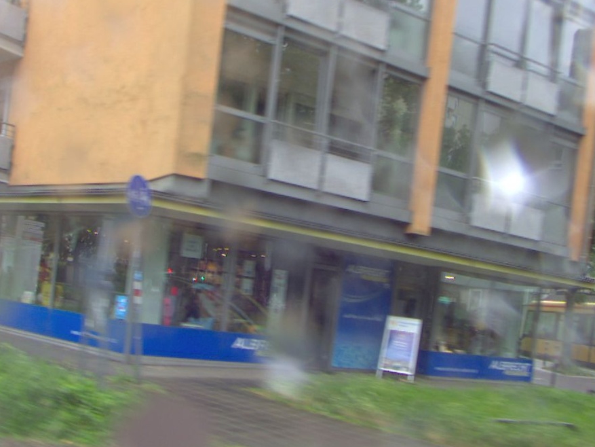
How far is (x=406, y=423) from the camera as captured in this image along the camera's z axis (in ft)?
29.2

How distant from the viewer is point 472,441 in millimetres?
8273

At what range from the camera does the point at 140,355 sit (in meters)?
9.32

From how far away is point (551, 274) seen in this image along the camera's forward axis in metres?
15.6

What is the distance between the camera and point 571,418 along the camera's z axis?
10359 millimetres

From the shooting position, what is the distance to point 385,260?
15.0 meters

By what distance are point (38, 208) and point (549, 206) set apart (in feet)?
36.9

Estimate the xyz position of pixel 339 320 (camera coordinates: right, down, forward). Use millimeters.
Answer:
(889, 1985, 14277)

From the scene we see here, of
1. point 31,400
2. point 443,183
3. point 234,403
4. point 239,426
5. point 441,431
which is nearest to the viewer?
point 31,400

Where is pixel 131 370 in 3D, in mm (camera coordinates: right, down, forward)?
(-2815, 2371, 10955)

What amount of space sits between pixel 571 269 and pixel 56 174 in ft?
39.0

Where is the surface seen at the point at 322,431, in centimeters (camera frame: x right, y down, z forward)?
(30, 243, 799)

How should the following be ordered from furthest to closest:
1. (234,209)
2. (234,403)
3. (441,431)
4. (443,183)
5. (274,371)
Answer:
(443,183) → (274,371) → (234,209) → (234,403) → (441,431)

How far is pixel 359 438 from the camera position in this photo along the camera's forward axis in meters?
8.22

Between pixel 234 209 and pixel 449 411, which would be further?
pixel 234 209

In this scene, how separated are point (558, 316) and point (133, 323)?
24.8m

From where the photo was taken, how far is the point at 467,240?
48.5ft

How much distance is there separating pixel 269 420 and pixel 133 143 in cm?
610

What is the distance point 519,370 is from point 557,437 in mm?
8388

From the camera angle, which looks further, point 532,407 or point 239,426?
point 532,407

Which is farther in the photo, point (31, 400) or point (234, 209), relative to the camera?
point (234, 209)

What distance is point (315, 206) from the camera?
41.1 ft

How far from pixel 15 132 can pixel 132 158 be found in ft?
13.9
